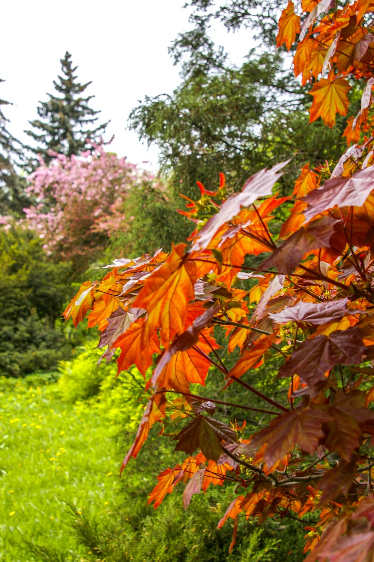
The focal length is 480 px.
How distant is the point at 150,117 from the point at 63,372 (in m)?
4.92

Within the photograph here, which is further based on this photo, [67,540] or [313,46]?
[67,540]

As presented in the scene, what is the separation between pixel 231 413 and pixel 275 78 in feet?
9.38

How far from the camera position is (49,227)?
40.9 ft

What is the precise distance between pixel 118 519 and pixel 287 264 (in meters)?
2.88

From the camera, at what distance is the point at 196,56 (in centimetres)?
430

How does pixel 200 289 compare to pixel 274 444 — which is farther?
pixel 200 289

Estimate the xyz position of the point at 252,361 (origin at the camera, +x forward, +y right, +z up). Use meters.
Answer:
(0.78, 0.11, -0.13)

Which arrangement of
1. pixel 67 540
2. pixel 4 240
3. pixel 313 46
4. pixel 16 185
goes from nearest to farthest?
pixel 313 46 → pixel 67 540 → pixel 4 240 → pixel 16 185

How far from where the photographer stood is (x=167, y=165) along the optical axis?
394cm

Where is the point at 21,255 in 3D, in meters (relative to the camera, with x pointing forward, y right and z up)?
(9.79, -3.39, 0.51)

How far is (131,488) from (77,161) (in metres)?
11.5

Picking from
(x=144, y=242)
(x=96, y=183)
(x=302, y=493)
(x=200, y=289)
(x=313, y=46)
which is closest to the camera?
(x=200, y=289)

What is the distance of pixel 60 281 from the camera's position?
10.0m

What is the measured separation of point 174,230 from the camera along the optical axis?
371 cm

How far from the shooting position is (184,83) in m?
4.03

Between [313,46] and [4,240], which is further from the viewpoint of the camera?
[4,240]

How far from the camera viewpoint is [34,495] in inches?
151

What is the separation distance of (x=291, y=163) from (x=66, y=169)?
1124cm

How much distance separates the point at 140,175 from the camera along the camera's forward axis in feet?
40.3

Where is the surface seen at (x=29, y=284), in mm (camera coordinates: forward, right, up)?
(9479, -3132, -69)

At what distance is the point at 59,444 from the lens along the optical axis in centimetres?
504

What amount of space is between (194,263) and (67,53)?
25479mm
